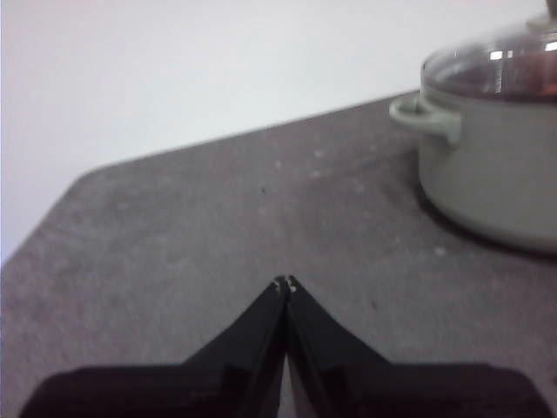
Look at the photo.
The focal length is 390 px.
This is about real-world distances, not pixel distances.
how far between the spot at pixel x=10, y=326 and the spot at pixel x=470, y=160

Approximately 455 mm.

pot visible? Yes or no?

yes

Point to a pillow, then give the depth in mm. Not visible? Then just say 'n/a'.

n/a

